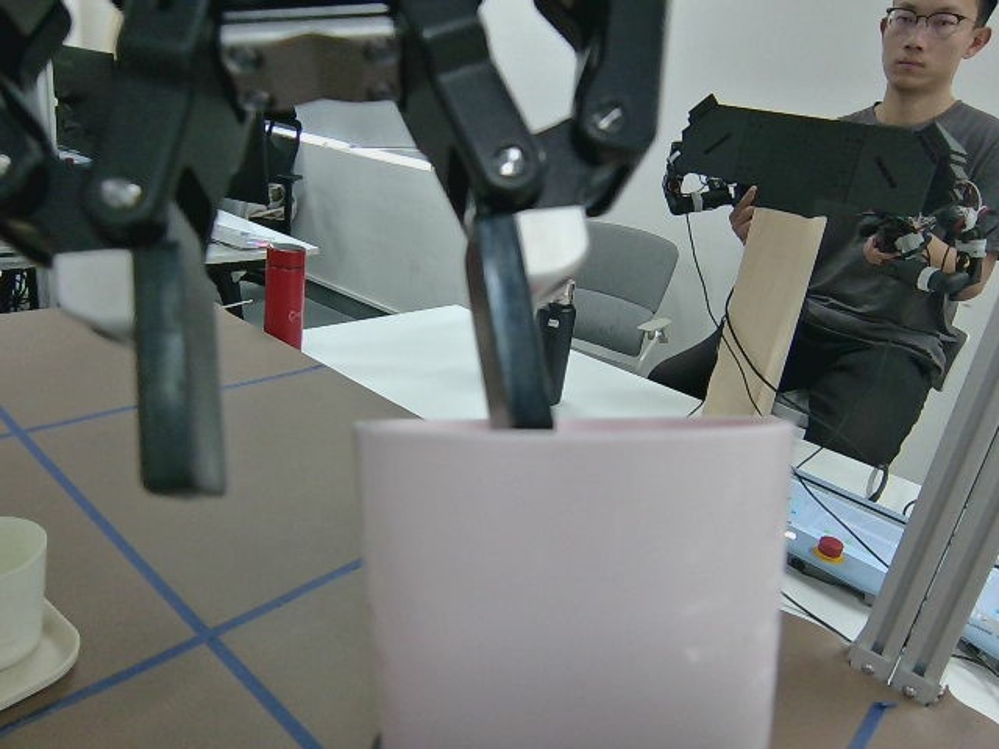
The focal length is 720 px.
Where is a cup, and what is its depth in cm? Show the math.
Location: (22, 537)
Edge pixels: (23, 518), (23, 659)
Apparent size = 659 - 518 = 141 px
Real size ≈ 9.5 cm
Depth = focal length × real size / apparent size = 720 × 9.5 / 141 = 48.5 cm
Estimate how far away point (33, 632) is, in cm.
49.4
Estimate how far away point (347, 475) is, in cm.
78.9
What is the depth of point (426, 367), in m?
1.383
